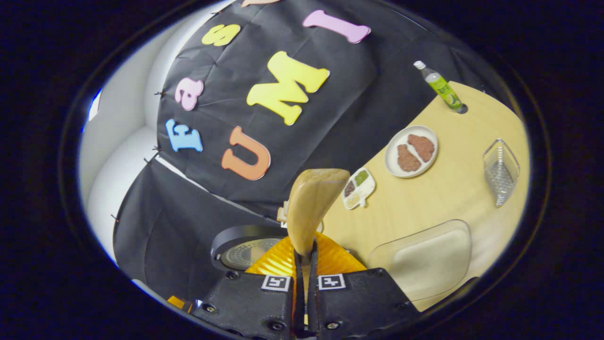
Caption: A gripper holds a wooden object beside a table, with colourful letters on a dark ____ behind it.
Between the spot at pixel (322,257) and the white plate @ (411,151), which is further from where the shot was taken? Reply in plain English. Looking at the white plate @ (411,151) and the spot at pixel (322,257), the one further back is the white plate @ (411,151).
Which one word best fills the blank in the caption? cloth
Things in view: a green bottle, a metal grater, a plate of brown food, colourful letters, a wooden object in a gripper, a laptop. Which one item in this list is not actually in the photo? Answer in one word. laptop
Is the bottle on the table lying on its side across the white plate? No, the bottle is near the table's edge, away from the plate.
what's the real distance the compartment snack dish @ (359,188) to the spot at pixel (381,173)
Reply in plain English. The 3D distance between the compartment snack dish @ (359,188) and the spot at pixel (381,173) comes to 11.3 centimetres.
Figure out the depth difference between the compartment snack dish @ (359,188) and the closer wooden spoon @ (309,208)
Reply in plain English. The camera's distance to the compartment snack dish @ (359,188) is greater than its distance to the wooden spoon @ (309,208) by 47.8 centimetres.
